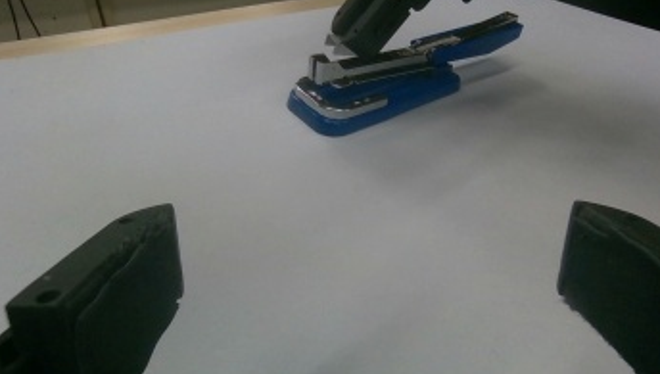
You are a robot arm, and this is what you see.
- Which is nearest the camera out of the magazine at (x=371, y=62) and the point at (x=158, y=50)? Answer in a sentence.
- In the depth comparison of the magazine at (x=371, y=62) and the point at (x=158, y=50), the closer one is the magazine at (x=371, y=62).
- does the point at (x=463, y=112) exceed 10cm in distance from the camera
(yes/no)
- yes
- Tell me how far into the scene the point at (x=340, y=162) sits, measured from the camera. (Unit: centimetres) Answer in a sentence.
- The camera sees the point at (x=340, y=162) at a depth of 24.5cm.
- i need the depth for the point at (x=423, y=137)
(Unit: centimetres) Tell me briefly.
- The point at (x=423, y=137) sits 27.2cm from the camera.
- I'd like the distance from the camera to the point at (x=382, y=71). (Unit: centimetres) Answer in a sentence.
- The camera sees the point at (x=382, y=71) at a depth of 28.6cm.
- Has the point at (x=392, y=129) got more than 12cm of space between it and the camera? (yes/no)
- yes
